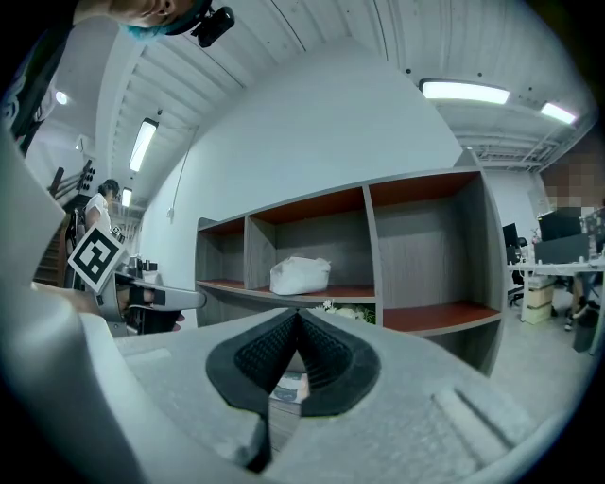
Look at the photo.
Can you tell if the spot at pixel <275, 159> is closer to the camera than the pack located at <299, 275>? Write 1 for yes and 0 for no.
0
